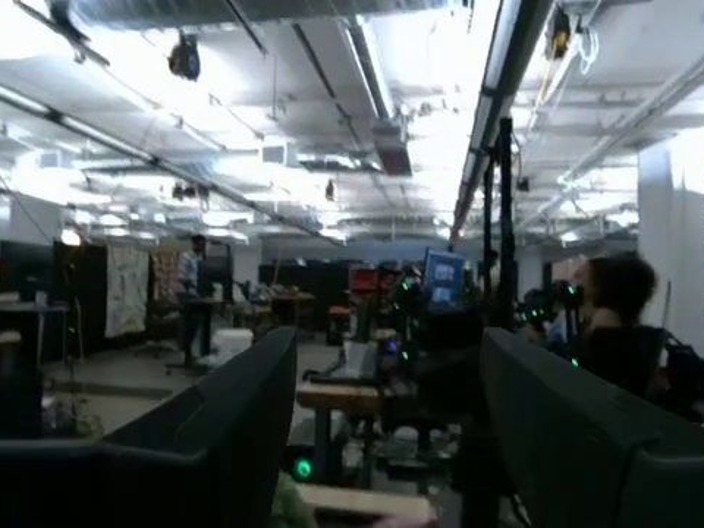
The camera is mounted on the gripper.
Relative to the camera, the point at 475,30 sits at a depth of 3.09 m.
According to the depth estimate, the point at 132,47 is 3.54 m from the camera.
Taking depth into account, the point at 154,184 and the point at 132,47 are 2.51 m apart.
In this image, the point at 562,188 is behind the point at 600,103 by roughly 1.27 m.
